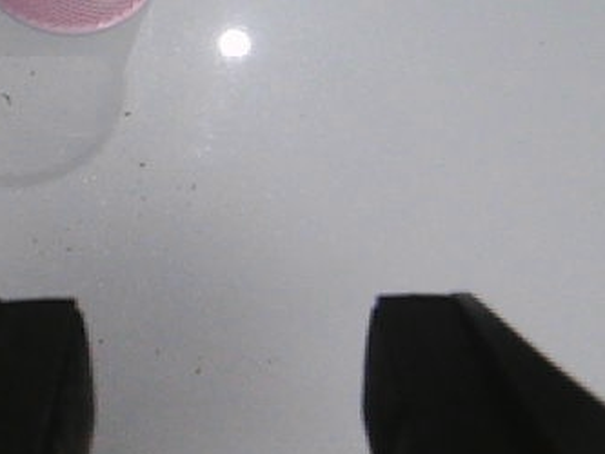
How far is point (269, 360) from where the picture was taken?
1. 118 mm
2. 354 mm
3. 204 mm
2.
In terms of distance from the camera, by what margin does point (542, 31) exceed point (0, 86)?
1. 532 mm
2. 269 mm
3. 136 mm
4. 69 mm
4.
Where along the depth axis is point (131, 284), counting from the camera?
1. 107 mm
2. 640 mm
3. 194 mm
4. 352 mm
4.
